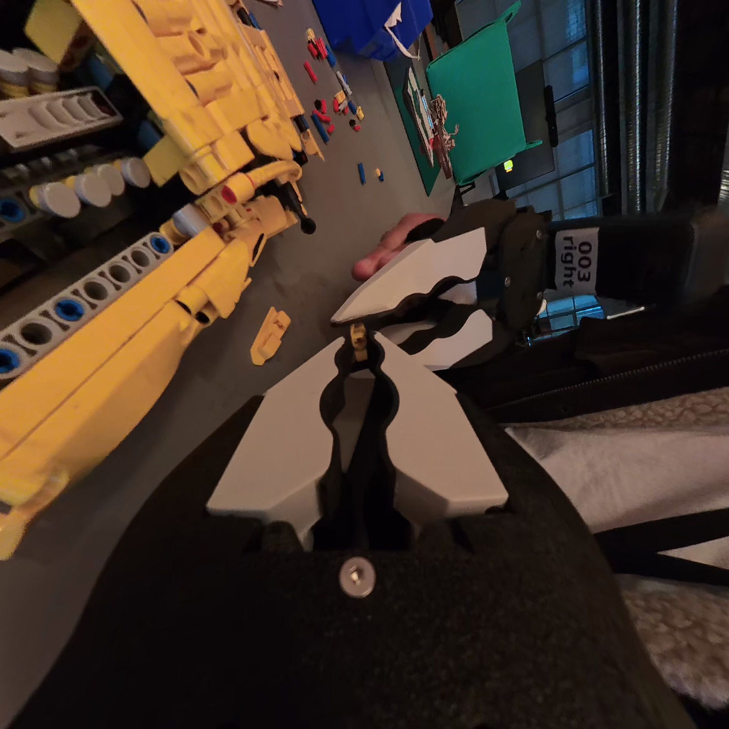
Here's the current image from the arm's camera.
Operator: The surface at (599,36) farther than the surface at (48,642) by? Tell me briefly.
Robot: Approximately 4.142 metres.
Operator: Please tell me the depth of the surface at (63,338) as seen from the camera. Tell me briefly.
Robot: 0.068 metres.
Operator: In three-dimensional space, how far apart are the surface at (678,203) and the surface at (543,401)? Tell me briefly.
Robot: 5.616 metres or so.
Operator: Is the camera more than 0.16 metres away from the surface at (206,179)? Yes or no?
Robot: No
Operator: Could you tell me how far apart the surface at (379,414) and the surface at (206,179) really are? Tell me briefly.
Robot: Best guess: 0.204 metres.
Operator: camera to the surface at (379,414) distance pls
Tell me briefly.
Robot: Approximately 0.258 metres.
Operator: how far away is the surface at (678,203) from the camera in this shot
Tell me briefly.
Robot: Roughly 3.856 metres from the viewpoint.
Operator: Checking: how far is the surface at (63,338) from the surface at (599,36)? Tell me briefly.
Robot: 6.983 metres or so.
